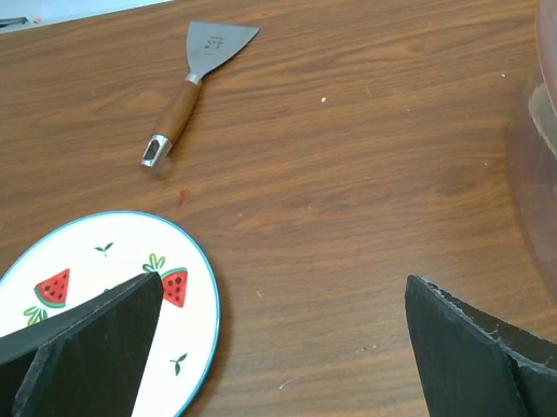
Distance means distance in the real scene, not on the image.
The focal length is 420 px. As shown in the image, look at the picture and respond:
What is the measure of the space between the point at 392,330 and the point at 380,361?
2.6 cm

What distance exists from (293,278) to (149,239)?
5.17 inches

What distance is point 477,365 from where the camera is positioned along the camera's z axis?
0.09 metres

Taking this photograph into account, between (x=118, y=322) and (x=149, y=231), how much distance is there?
0.27 m

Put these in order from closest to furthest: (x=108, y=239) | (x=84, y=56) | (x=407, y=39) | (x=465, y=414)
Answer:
1. (x=465, y=414)
2. (x=108, y=239)
3. (x=407, y=39)
4. (x=84, y=56)

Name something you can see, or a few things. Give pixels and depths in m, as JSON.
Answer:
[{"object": "wooden-handled scraper", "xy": [185, 91], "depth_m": 0.448}]

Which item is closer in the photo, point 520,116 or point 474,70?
point 520,116

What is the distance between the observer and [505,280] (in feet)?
1.10

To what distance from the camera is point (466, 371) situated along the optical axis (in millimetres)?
91

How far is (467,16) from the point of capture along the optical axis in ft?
1.55

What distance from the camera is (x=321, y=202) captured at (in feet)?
1.28

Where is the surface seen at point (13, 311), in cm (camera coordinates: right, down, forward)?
(-22.7, 8.9, 37.1)

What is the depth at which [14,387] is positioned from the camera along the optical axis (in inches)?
2.96

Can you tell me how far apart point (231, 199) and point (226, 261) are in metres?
0.06

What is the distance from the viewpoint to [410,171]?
1.286 feet

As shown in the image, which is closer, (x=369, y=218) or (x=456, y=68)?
(x=369, y=218)

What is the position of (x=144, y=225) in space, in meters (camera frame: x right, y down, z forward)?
(-0.119, 0.016, 0.382)

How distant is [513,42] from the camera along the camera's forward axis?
445 millimetres
